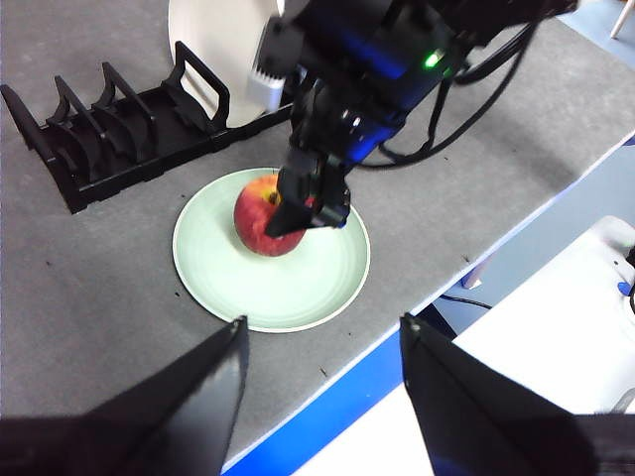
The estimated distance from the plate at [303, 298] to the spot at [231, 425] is 330 millimetres.
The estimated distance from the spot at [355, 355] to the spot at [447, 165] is 303 millimetres.
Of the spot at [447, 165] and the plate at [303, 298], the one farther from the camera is the spot at [447, 165].
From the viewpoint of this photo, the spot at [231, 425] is 119 millimetres away.
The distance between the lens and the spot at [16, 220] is 451 millimetres.
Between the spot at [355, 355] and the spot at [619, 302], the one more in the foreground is the spot at [355, 355].
